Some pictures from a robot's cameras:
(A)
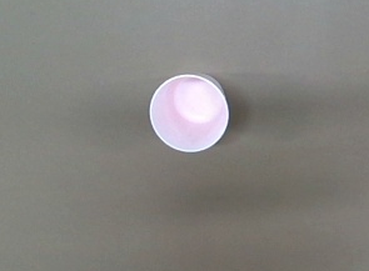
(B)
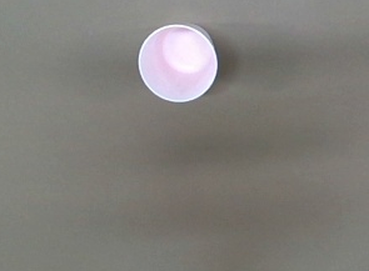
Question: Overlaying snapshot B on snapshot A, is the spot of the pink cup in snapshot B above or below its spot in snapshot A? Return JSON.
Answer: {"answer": "above"}

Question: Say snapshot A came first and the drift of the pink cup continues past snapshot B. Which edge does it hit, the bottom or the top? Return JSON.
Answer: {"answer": "the top"}

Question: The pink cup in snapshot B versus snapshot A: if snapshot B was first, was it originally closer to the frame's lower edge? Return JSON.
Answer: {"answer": "no"}

